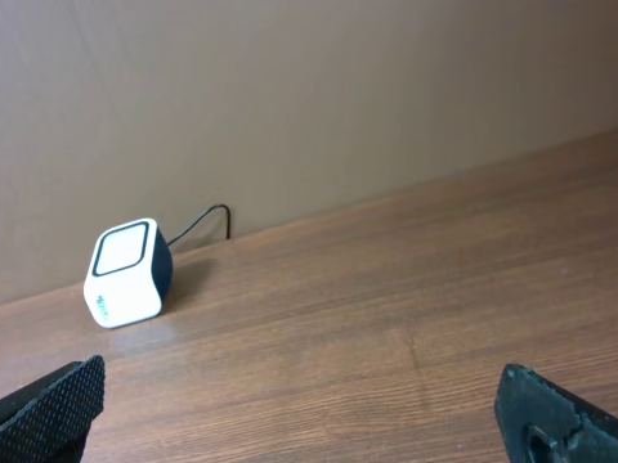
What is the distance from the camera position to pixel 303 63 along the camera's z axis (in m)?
0.549

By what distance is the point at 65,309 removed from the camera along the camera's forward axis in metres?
0.600

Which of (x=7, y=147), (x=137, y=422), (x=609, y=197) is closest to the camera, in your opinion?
(x=137, y=422)

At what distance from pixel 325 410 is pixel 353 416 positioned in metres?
0.023

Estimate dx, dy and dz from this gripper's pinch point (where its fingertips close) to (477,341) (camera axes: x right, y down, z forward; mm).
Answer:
(137, 53, 241)

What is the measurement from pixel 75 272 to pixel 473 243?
60.6cm

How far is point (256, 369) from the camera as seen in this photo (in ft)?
1.239

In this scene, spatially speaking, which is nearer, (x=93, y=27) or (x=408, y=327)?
(x=408, y=327)

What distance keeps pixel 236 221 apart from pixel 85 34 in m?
0.320

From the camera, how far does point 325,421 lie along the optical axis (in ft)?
1.013

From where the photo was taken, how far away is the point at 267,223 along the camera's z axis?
0.650m

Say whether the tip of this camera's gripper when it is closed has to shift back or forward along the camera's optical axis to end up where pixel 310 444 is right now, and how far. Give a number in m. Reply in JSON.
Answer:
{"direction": "forward", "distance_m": 0.200}

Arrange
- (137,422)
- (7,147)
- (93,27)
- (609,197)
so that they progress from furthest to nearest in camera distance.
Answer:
(7,147), (93,27), (609,197), (137,422)

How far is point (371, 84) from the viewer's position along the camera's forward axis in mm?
564

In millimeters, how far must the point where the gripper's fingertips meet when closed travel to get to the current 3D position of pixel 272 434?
247

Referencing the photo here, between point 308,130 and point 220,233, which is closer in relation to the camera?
point 308,130

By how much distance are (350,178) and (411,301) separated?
0.881ft

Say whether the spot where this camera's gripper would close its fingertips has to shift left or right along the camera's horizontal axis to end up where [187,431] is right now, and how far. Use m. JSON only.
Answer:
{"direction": "left", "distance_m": 0.096}

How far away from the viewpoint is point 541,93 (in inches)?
22.79

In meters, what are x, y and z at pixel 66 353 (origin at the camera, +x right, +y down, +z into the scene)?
(-0.294, 0.148, 0.494)

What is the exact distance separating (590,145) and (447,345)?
422 millimetres

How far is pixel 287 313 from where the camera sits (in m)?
0.440

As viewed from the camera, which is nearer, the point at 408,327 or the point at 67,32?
the point at 408,327

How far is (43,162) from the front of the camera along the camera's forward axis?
59.3 cm

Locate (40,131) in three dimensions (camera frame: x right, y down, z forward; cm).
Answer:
(-37.9, -14.1, 57.3)

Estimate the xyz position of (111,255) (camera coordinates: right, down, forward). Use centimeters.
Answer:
(-25.3, 3.1, 52.6)

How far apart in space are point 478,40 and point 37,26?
565 millimetres
